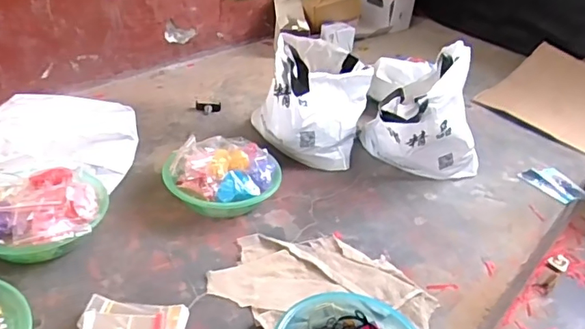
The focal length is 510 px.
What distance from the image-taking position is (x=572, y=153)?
1.502 m

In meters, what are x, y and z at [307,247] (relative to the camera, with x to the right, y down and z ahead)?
(0.030, 0.162, 1.001)

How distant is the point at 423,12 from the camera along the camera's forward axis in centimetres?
267.7

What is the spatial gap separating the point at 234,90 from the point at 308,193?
1.817ft

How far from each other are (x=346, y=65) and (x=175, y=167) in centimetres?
57.7

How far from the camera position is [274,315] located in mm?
850

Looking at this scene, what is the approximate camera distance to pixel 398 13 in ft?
7.563

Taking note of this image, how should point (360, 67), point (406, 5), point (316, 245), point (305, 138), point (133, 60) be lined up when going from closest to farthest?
1. point (316, 245)
2. point (305, 138)
3. point (360, 67)
4. point (133, 60)
5. point (406, 5)

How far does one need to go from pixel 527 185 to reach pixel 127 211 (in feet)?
3.201

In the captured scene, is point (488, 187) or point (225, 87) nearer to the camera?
point (488, 187)

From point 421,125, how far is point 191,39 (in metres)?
0.927

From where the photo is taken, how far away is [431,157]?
1.219 m

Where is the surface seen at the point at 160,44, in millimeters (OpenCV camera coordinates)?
(-420, -383, 1634)

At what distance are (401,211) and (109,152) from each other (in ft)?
2.173

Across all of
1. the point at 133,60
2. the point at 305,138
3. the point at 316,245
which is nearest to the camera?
the point at 316,245

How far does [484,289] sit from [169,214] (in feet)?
2.068

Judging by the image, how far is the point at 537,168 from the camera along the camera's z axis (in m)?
1.394

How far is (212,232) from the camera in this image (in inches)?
39.93

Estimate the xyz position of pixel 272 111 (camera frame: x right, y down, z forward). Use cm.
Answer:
(-4.9, -12.9, 124.2)

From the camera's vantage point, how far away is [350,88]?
1365 mm

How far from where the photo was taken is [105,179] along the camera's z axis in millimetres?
1098

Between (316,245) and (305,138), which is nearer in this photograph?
(316,245)

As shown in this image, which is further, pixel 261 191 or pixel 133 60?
pixel 133 60
